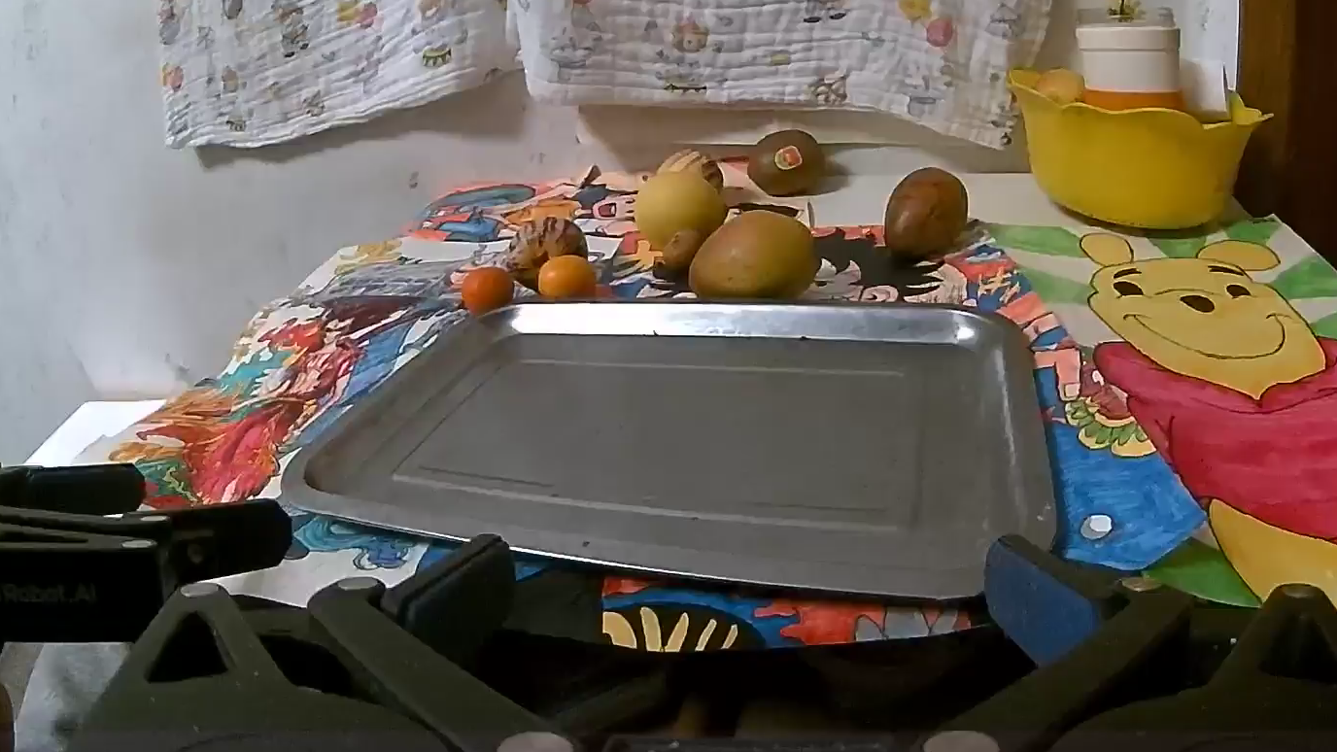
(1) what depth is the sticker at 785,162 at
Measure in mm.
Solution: I'd say 586 millimeters.
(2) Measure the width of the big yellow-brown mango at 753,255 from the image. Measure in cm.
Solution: My estimate is 6.8 centimeters.
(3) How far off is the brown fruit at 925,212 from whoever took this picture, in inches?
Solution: Somewhere near 17.6 inches.
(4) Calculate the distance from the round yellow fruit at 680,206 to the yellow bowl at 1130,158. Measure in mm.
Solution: I get 313 millimeters.
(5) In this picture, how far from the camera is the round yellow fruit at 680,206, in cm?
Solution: Around 47.9 centimeters.
